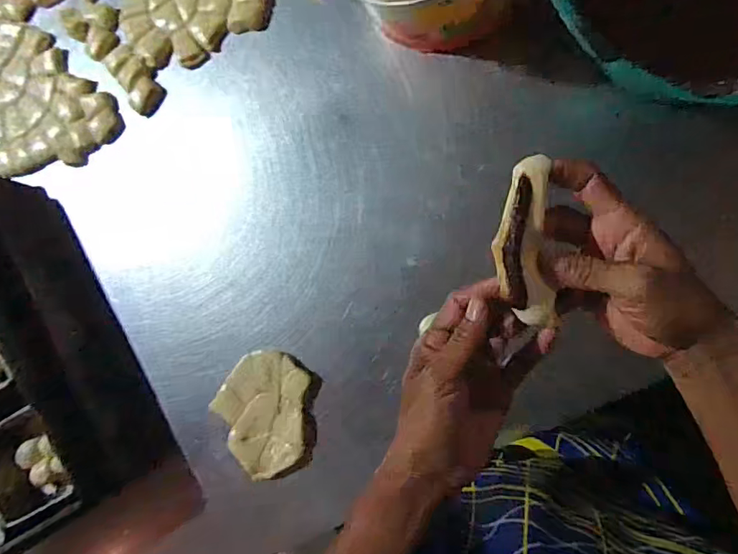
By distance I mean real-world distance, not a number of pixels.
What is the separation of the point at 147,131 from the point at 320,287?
11.89 inches

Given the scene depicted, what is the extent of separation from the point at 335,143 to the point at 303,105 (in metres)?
0.061

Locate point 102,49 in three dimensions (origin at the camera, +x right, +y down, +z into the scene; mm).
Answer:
(-341, -291, 667)

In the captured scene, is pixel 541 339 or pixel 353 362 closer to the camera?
pixel 541 339

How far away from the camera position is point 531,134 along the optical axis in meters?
0.562

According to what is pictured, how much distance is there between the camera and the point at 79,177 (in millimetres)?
678

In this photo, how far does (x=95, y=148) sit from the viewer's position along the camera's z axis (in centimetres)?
67.3

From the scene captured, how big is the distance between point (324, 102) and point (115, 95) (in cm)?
27.1

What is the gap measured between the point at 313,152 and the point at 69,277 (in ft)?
1.146

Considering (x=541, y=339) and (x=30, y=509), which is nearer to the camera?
(x=541, y=339)

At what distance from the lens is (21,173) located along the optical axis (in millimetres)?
689

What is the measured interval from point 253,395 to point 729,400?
481 millimetres

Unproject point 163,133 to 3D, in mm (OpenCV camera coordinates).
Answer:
(-259, -181, 654)

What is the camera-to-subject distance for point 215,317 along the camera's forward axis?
63.7 centimetres

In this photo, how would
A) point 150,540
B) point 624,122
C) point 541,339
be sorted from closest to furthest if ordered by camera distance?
point 541,339 < point 624,122 < point 150,540

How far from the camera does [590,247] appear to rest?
0.334 meters

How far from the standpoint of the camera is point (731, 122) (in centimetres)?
46.1

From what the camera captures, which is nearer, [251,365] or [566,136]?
[566,136]

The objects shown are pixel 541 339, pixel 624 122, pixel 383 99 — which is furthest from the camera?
pixel 383 99

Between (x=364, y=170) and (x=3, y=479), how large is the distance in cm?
56.0

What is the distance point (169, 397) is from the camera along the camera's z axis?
646 mm

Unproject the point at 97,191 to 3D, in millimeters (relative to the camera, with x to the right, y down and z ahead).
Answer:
(-351, -111, 675)

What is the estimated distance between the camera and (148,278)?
0.651m
